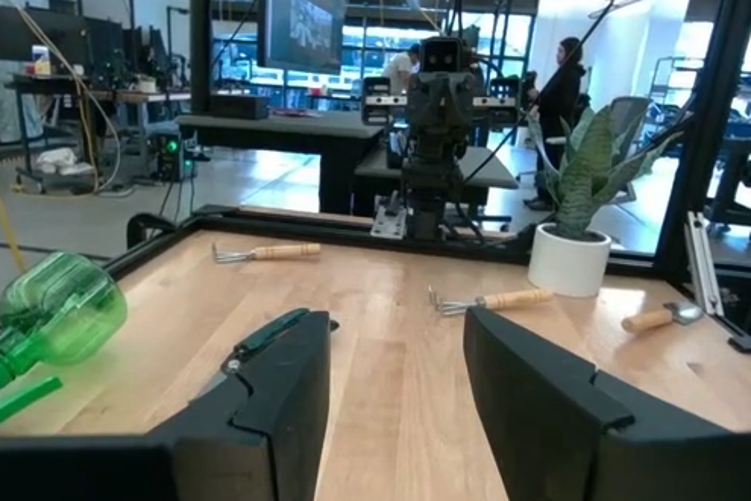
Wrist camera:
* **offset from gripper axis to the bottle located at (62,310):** Left by 24.1 centimetres, down by 13.2 centimetres
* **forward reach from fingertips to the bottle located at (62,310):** 25.3 centimetres
